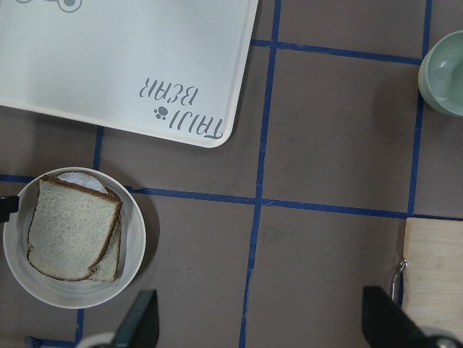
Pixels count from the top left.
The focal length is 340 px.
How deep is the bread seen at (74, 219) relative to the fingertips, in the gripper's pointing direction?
29.2 centimetres

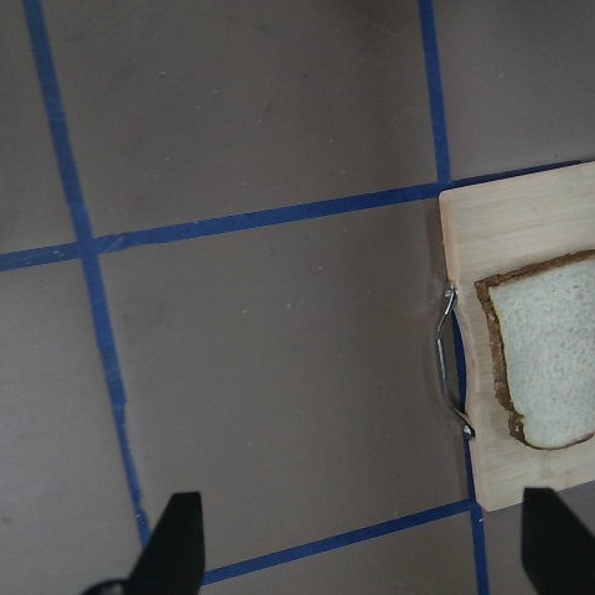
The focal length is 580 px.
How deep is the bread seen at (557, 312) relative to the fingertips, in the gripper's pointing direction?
24.6 centimetres

